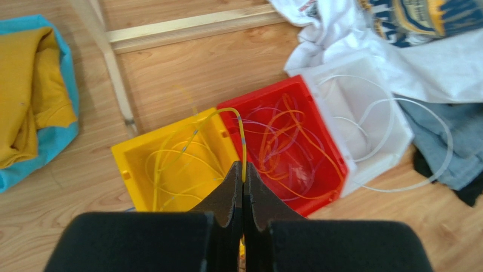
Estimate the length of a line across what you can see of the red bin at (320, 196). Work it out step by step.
Actual size ≈ 18.0 cm
Edges: (258, 90), (323, 206)
Size in the image = √((323 - 258)² + (206 - 90)²) = 133 px
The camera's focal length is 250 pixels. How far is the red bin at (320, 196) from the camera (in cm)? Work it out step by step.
Distance from the camera = focal length × actual size / size in the image = 250 × 18.0 / 133 = 33.8 cm
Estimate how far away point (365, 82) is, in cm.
36.8
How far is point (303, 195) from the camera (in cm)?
34.8
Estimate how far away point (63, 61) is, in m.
0.298
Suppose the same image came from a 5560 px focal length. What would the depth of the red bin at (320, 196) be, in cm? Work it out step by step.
Distance from the camera = focal length × actual size / size in the image = 5560 × 18.0 / 133 = 752.5 cm
